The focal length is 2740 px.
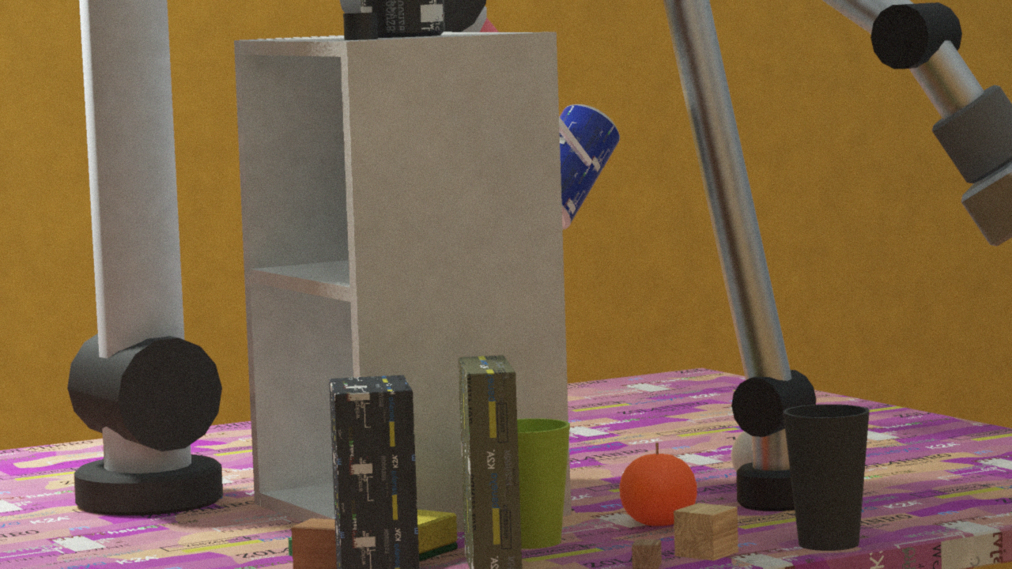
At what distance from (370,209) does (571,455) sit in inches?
20.51

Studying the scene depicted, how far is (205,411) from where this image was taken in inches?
100.30

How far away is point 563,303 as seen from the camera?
2.435 meters

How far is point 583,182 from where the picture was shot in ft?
9.130

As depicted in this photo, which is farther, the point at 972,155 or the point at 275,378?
the point at 275,378

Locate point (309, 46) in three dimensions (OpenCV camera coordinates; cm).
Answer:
(-17.0, -20.7, 237.4)

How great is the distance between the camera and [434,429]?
2381 millimetres

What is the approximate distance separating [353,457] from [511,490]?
5.51 inches

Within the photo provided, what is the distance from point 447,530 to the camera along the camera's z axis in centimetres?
231.4

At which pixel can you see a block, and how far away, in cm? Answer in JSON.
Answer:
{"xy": [646, 554], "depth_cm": 222.1}

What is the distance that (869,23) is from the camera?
228.0 centimetres

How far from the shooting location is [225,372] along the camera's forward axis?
16.985 feet

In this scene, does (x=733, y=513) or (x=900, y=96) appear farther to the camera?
(x=900, y=96)

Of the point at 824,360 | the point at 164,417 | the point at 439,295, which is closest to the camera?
the point at 439,295

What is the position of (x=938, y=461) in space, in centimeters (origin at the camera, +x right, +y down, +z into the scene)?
(41.9, 17.2, 265.8)

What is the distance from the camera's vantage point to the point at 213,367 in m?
2.548

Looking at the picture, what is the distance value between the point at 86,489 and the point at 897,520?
2.447 feet

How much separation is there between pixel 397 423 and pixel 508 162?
1.156 ft

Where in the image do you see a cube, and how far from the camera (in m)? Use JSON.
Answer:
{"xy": [706, 531], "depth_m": 2.249}
